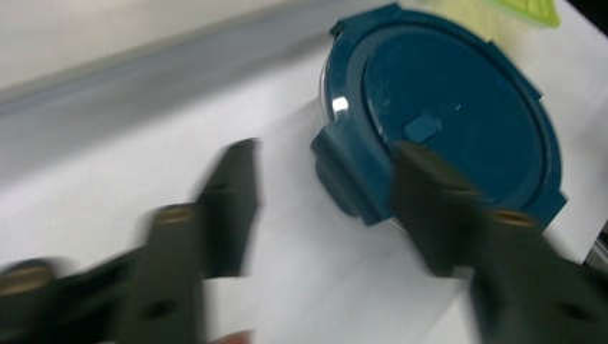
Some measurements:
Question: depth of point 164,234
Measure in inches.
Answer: 2.6

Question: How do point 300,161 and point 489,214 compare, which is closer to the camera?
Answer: point 489,214

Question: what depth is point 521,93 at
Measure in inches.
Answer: 7.5

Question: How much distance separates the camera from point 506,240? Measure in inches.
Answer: 2.6

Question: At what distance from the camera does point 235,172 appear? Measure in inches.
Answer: 3.3

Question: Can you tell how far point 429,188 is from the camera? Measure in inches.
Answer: 3.4

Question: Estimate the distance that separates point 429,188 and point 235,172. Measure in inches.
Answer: 2.1

